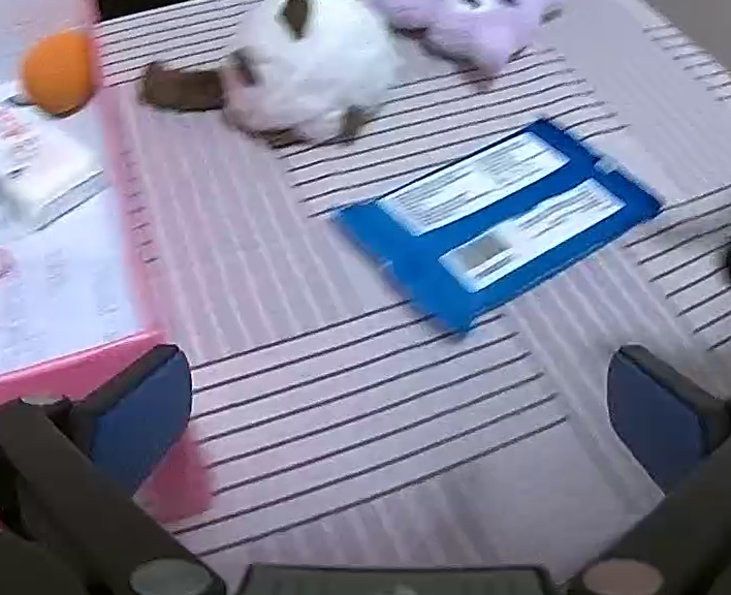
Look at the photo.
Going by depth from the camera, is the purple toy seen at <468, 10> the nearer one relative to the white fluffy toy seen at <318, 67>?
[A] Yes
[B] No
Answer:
[B] No
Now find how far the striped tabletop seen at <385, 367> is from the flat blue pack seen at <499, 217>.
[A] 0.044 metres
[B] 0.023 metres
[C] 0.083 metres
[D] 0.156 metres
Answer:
[C] 0.083 metres
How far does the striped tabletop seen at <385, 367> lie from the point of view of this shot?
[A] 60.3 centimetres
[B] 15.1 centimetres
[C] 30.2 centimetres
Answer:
[C] 30.2 centimetres
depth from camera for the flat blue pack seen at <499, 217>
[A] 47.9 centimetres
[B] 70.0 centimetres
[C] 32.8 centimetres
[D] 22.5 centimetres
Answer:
[C] 32.8 centimetres
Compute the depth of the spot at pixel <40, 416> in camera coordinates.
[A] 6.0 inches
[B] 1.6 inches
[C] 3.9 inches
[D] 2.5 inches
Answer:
[C] 3.9 inches
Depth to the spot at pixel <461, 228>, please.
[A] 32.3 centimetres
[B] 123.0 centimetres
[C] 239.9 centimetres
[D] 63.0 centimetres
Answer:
[A] 32.3 centimetres
